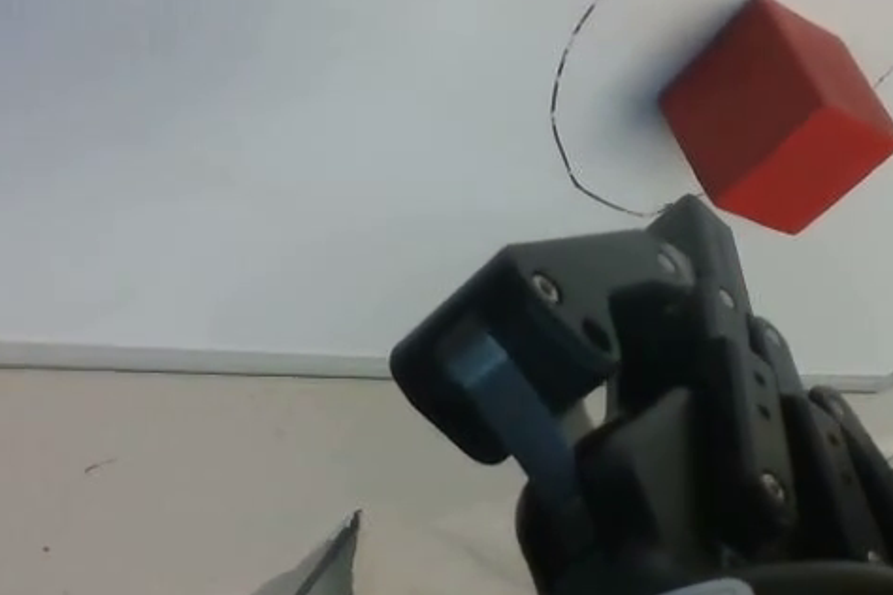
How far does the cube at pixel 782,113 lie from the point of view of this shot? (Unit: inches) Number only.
14.1
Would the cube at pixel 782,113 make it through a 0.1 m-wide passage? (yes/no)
Yes
